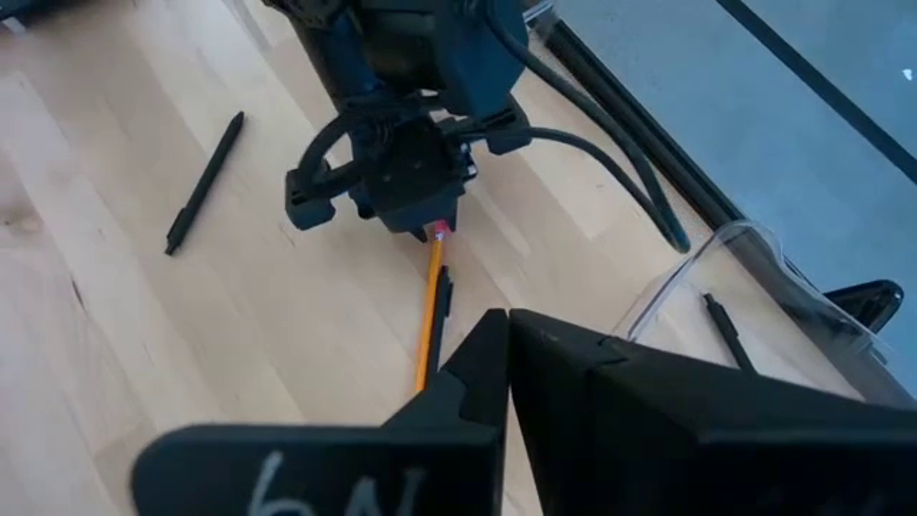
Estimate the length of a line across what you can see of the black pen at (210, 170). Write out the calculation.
Actual size ~ 14.5 cm
Edge pixels: (166, 254), (241, 112)
Apparent size = sqrt((241 - 166)**2 + (254 - 112)**2) = 161 px
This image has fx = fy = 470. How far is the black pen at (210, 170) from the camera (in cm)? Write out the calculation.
Distance from the camera = focal length * actual size / apparent size = 470 * 14.5 / 161 = 42.3 cm
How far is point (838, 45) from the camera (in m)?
1.479
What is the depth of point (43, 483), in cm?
34.0
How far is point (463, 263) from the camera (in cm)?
40.4
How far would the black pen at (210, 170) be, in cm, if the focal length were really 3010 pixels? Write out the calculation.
Distance from the camera = focal length * actual size / apparent size = 3010 * 14.5 / 161 = 271.1 cm
